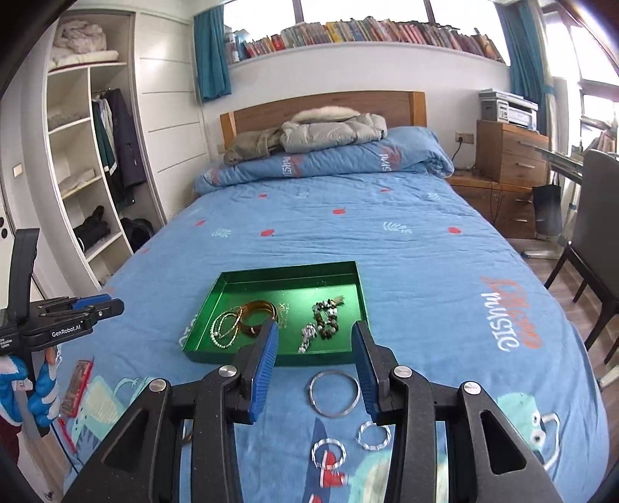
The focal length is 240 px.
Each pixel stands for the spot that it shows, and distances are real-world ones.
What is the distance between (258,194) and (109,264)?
1260 mm

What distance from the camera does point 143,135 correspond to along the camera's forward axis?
3.468 feet

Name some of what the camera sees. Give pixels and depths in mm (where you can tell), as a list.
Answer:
- blue bedspread (499, 329): 311 mm
- green tray (356, 291)

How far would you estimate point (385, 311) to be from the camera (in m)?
0.401

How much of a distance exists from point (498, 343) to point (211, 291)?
54.2 centimetres

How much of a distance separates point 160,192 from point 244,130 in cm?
80.0

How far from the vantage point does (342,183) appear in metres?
1.088

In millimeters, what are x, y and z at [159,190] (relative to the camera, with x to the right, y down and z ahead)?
(-1039, -490, 1291)

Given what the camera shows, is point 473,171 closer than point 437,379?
No

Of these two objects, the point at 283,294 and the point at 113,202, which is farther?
the point at 113,202

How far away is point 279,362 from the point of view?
1.064 ft

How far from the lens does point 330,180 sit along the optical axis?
3.834 feet

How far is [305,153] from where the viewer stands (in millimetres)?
1231

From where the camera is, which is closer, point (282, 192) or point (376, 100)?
point (282, 192)

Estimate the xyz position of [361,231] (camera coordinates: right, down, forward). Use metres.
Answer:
(0.132, -0.092, 0.663)

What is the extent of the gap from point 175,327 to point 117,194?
1.231 meters

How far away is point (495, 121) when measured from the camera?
1.046 metres

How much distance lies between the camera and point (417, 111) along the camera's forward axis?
4.335ft
